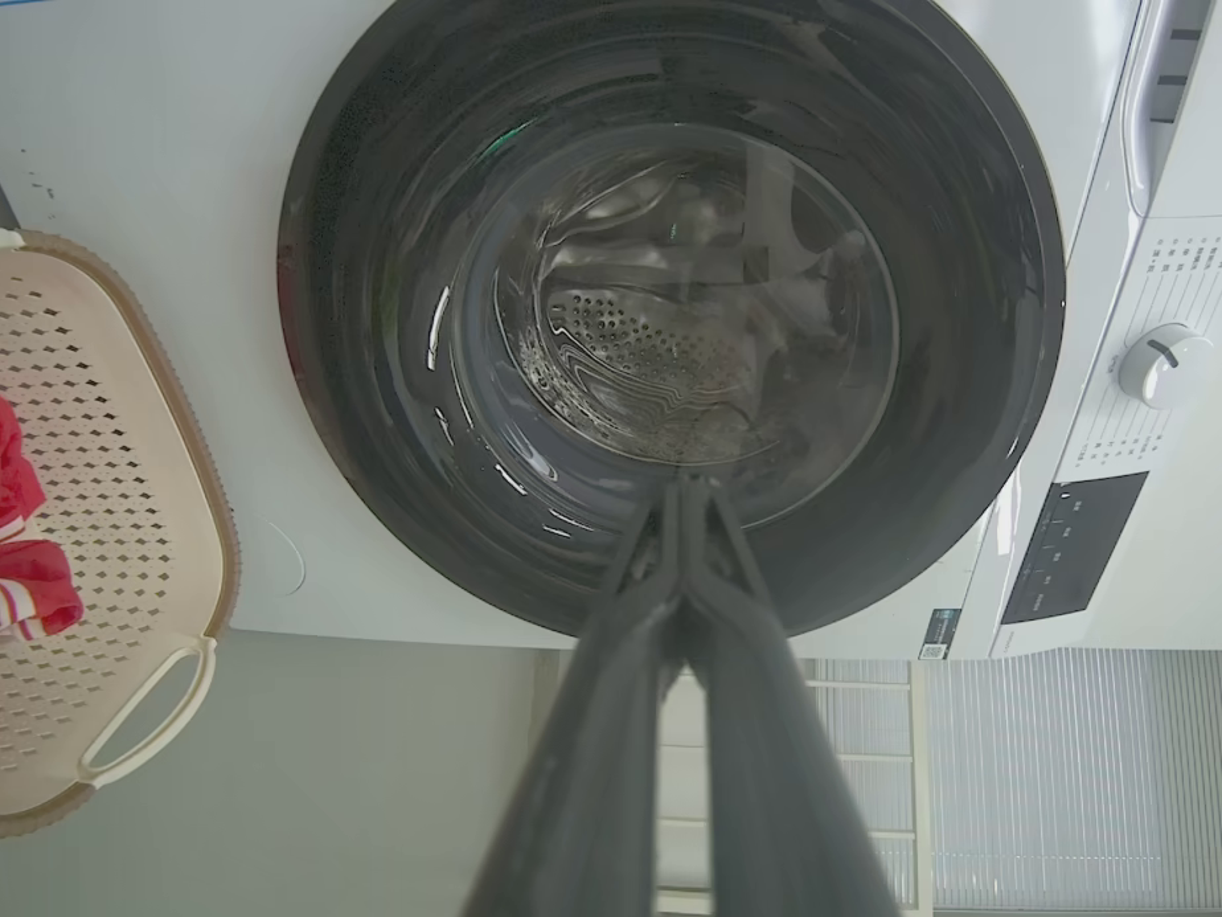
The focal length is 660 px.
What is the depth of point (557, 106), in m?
0.37
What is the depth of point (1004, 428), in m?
0.43
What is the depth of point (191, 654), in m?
0.46
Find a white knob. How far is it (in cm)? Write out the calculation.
Location: (1165, 365)
Endpoints: (1147, 404), (1186, 326)
Apparent size = sqrt((1186 - 1147)^2 + (404 - 326)^2) = 87 px
Real size: about 5.7 cm
Depth = focal length * real size / apparent size = 660 * 5.7 / 87 = 43.2 cm
